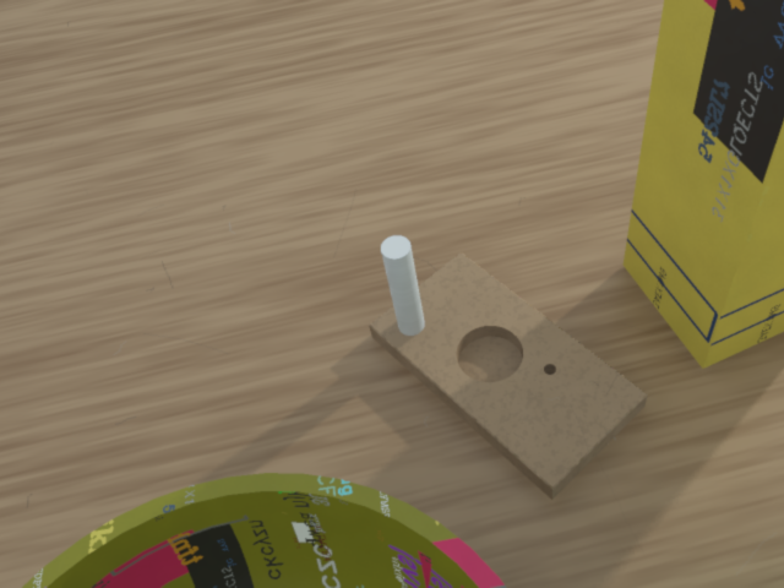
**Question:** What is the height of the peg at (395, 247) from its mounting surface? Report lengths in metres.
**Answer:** 0.046

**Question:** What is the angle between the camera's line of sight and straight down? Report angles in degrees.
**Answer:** 37

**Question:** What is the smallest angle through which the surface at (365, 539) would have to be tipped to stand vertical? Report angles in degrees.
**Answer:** 14

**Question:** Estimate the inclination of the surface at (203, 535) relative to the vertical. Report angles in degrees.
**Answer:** 11

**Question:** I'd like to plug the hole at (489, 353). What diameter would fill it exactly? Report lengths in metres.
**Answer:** 0.024

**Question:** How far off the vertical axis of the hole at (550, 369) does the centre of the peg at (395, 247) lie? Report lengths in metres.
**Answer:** 0.054

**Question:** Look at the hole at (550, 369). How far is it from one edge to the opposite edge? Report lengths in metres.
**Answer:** 0.004

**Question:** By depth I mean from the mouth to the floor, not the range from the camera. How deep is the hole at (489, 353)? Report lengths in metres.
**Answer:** 0.007

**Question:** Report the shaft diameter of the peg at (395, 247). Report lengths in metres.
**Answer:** 0.010

